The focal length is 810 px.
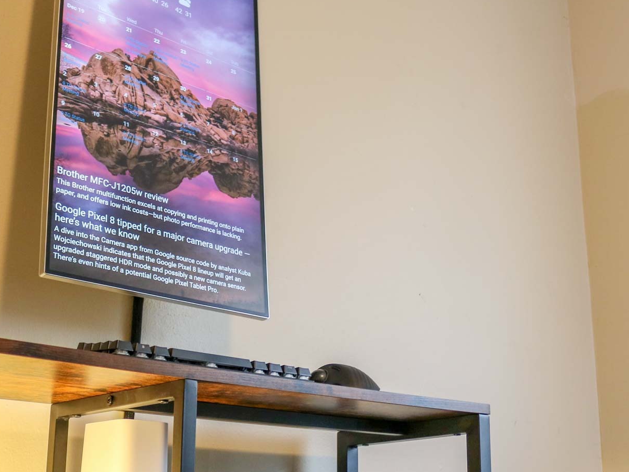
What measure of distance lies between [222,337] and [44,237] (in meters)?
0.53

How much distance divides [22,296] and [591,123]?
6.68ft

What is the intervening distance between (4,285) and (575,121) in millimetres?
2065

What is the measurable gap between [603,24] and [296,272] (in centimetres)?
164

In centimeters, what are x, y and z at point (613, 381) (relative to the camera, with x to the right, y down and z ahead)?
(96, 47, 253)

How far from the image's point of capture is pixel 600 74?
278 centimetres

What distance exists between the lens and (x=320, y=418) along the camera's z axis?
1.65 m

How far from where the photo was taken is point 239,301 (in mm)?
1516

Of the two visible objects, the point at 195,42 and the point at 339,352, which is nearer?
the point at 195,42

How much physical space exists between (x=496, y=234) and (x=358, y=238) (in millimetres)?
560

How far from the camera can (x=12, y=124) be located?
1.53 metres

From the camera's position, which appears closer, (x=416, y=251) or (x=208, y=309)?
(x=208, y=309)

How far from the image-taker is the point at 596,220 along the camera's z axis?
269 centimetres

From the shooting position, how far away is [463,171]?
2361 millimetres

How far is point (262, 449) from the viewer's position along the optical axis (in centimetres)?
171

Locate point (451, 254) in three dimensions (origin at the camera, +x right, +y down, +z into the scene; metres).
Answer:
(0.38, 0.05, 2.25)

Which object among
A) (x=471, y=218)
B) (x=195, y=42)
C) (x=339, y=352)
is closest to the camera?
(x=195, y=42)

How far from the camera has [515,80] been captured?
2642 mm

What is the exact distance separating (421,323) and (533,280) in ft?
1.77

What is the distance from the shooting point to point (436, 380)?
2.11m

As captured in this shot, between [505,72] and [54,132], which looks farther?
[505,72]

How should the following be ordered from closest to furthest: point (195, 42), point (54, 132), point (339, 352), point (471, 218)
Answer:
point (54, 132) < point (195, 42) < point (339, 352) < point (471, 218)

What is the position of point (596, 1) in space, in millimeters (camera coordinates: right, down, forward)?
(1011, -845, 2863)
